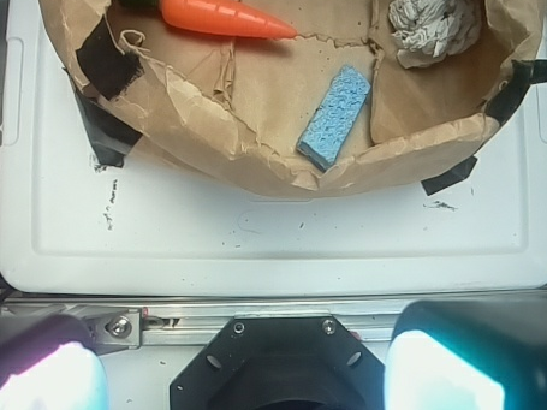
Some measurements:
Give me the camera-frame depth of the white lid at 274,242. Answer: About 28.1 centimeters from the camera.
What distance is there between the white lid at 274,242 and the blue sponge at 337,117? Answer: approx 9.5 centimeters
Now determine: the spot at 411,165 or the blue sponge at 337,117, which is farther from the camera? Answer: The blue sponge at 337,117 is farther.
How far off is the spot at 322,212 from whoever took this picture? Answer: The spot at 322,212 sits about 28.5 centimeters away.
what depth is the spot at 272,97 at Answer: It's 28.4 centimeters away.
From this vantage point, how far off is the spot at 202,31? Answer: 26.7 centimeters, roughly.
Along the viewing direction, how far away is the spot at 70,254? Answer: I'd say 26.8 centimeters.
